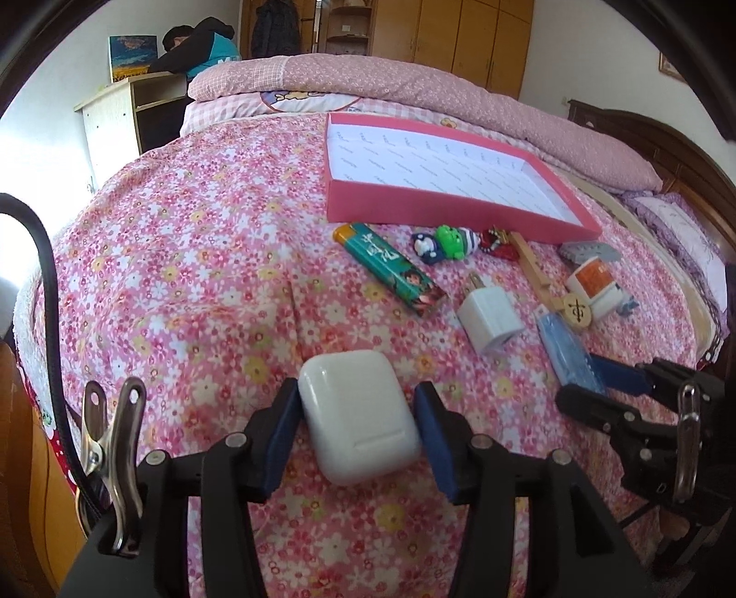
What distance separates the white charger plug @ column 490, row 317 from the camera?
Roughly 5.1 in.
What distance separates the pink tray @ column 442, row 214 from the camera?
Roughly 7.2 in.
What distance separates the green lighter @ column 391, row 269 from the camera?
Roughly 6.2 in.
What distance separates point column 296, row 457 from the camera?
Roughly 4.2 in.
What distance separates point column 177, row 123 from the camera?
Roughly 38.5 in.
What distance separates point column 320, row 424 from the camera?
Roughly 3.8 in.
